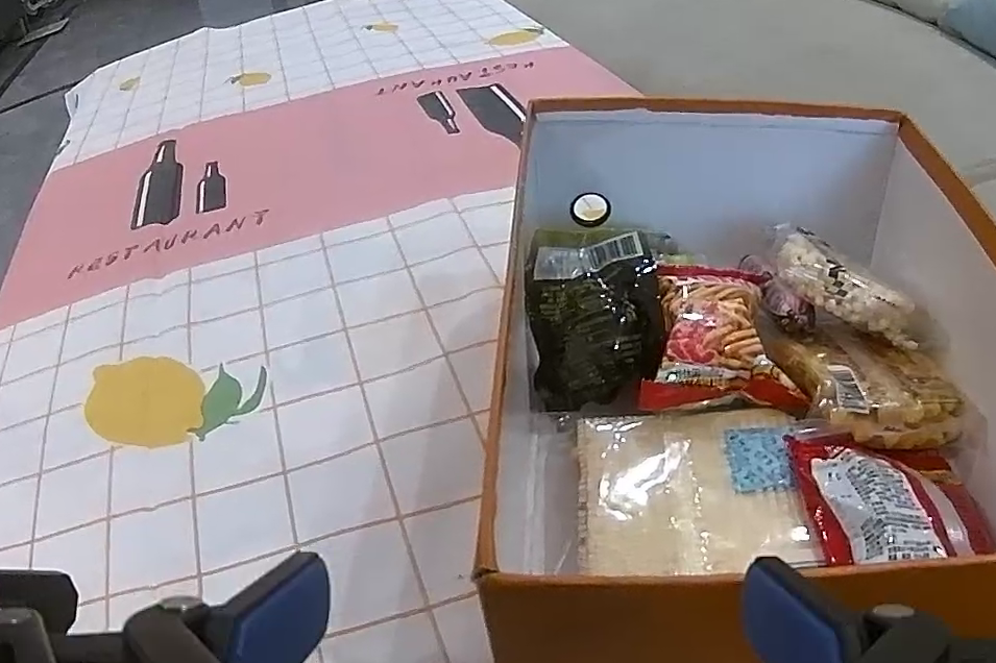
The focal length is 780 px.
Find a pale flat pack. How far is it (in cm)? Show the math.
Location: (677, 496)
Opposite edges: (578, 502), (796, 490)
Apparent size = √((796 - 578)² + (502 - 490)²) = 218 px
True size ≈ 8.9 cm
Depth = focal length × true size / apparent size = 780 × 8.9 / 218 = 31.8 cm
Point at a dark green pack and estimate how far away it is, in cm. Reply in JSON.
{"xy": [588, 329], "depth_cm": 33.9}
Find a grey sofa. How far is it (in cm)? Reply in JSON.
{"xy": [760, 22], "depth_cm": 83.5}
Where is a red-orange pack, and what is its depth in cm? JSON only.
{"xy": [713, 345], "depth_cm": 33.0}
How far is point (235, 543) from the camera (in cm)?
33.3
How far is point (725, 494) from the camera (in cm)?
30.8
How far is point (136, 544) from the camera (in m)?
0.332
